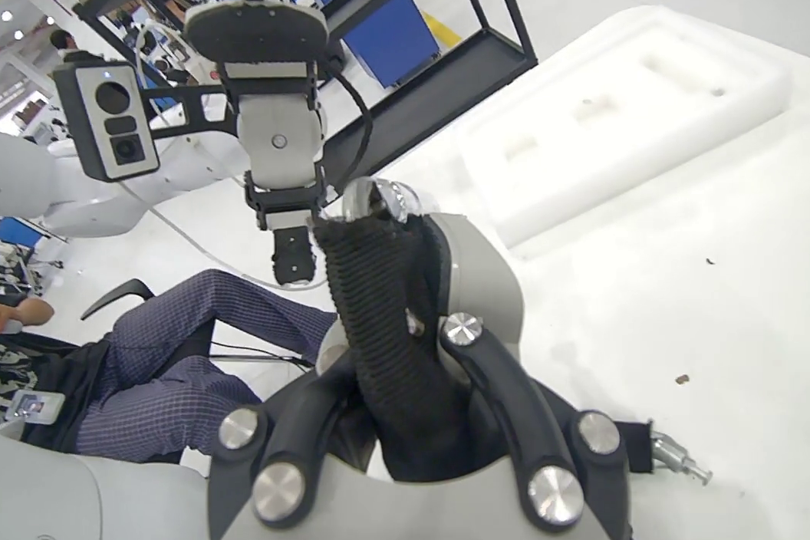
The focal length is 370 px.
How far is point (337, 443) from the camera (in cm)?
7.5
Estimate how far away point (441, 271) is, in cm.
10.1
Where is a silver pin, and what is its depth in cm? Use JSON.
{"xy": [673, 451], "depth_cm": 23.1}
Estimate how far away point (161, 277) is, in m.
2.41
